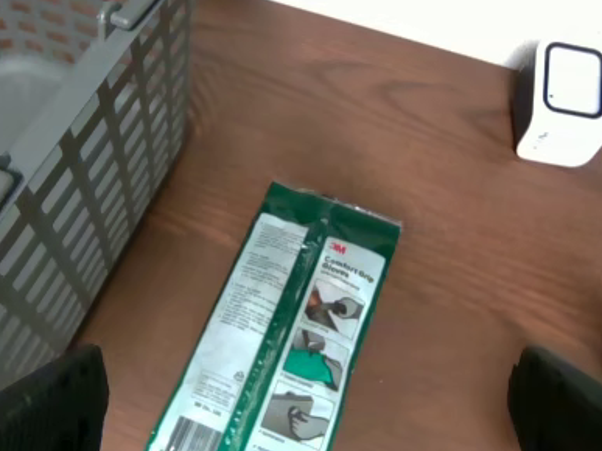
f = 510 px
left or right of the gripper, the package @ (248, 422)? Left
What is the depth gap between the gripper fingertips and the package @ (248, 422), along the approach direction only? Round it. 0.21 meters
